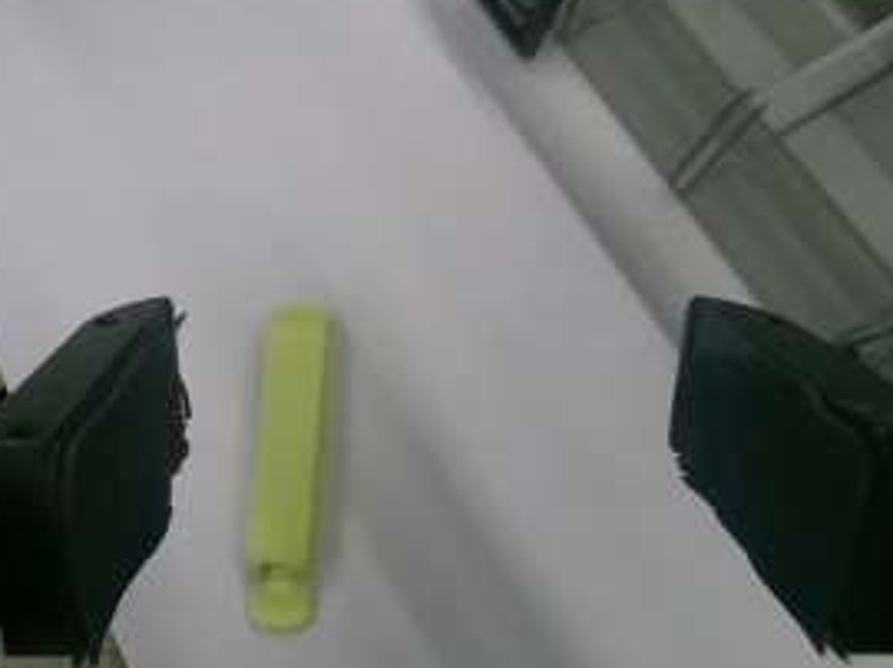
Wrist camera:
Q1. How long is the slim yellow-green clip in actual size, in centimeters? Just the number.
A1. 6.6

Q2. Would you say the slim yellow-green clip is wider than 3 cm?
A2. No.

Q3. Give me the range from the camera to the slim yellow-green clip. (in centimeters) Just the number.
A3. 14.6

